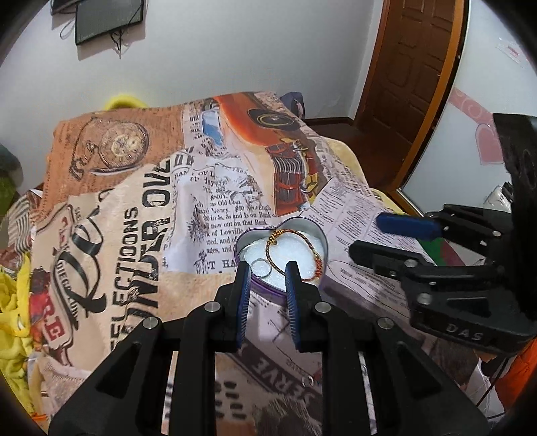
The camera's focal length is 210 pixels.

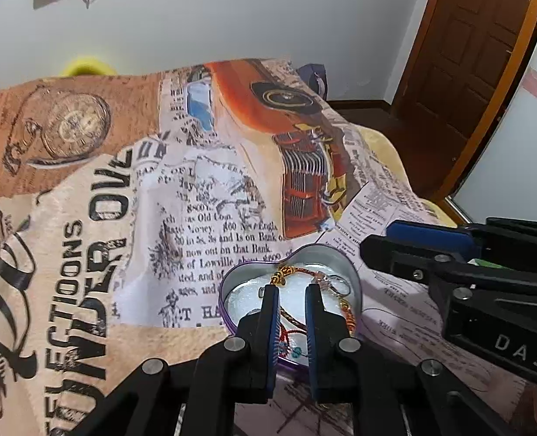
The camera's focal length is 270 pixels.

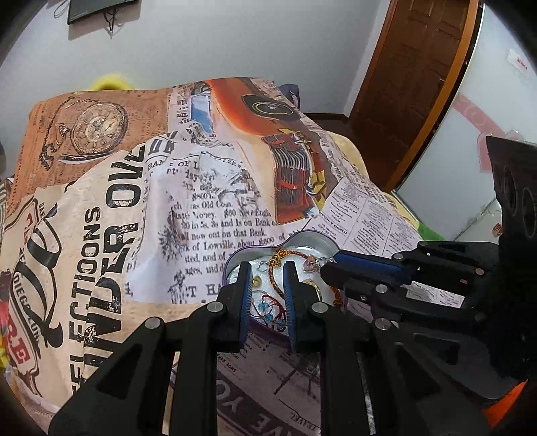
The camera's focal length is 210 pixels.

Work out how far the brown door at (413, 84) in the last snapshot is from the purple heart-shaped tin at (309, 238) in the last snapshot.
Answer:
About 182.9 cm.
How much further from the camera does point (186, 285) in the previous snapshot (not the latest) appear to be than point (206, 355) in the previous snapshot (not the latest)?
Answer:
About 12.6 cm.
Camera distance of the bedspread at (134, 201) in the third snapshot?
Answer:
About 17.5 cm.
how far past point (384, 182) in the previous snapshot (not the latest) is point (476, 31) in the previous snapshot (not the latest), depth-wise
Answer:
About 64.3 cm.
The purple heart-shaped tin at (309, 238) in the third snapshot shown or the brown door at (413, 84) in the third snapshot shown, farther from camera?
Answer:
The brown door.
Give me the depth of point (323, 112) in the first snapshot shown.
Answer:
About 173.6 cm.
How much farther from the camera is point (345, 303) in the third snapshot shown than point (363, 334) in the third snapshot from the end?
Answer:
7.6 cm.
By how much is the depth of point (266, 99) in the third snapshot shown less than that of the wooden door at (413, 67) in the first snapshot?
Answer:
53.7 cm.
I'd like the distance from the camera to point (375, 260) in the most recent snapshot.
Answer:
About 12.0 cm.
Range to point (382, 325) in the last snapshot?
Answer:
About 6.3 cm.
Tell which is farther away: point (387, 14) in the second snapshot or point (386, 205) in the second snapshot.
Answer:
Point (387, 14) in the second snapshot.
